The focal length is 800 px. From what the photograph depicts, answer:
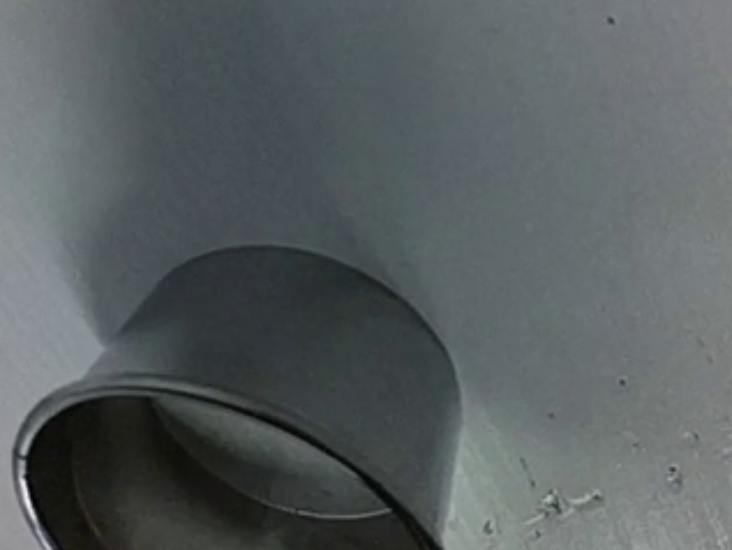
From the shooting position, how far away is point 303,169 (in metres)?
0.105

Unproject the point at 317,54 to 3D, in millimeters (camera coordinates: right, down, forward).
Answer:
(-6, -27, 96)

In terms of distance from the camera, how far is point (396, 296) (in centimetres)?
11.2

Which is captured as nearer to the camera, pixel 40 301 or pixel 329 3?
pixel 329 3

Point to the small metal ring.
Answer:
(285, 347)

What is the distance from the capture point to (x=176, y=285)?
0.367 ft

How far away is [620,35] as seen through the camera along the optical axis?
0.087 m

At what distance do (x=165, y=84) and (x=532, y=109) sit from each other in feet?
0.159

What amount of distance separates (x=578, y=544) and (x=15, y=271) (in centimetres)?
10.7

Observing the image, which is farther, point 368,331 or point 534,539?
point 534,539

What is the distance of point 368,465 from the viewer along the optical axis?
0.288 ft

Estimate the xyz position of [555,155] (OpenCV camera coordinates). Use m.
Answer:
(0.023, -0.015, 0.096)

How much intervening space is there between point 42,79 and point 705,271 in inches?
3.81

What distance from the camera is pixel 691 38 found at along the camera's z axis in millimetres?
85

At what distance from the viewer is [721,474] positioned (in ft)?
0.386

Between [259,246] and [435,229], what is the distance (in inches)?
1.00

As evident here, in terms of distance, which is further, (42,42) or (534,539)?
(534,539)

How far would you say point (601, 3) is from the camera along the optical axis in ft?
0.279
